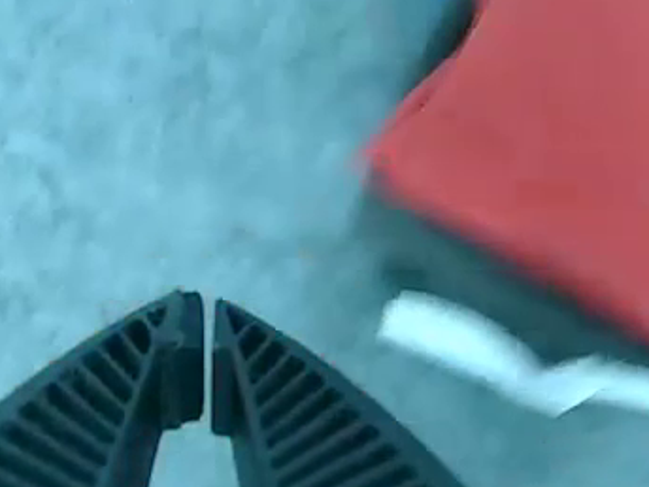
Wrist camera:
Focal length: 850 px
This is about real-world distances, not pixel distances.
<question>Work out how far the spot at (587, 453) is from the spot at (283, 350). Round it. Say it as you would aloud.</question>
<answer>twenty-two centimetres</answer>
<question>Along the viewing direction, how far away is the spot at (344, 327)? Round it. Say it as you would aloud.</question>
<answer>thirty-one centimetres</answer>
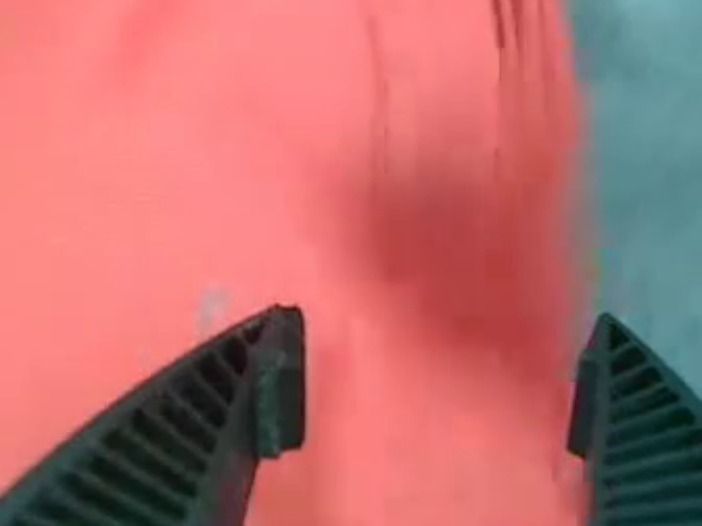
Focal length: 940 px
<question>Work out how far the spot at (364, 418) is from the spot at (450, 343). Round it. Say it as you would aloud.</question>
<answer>two centimetres</answer>
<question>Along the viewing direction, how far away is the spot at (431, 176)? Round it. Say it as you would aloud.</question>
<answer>sixteen centimetres</answer>
